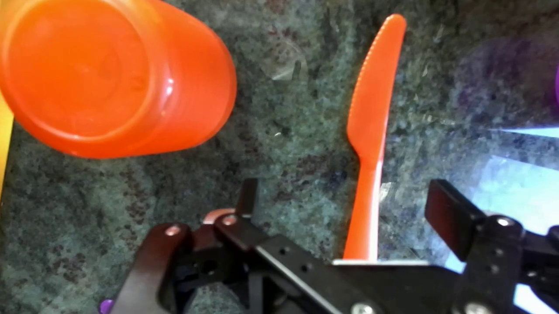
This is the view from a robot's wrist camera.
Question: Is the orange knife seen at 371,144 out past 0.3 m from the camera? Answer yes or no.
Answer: No

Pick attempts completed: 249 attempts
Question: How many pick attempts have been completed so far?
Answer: So far, 249 pick attempts have been completed.

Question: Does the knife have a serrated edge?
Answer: Yes, small teeth run along one edge of its blade.

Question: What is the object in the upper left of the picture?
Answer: It is an orange plastic cup.

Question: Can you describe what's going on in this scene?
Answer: A dark gripper reaches in from the bottom of the view over a mottled, stone-like surface. An orange plastic knife lies near the middle, with an orange cup to its left. Parts of purple and yellow items show at the edges, and there is a bright bluish patch on the right.

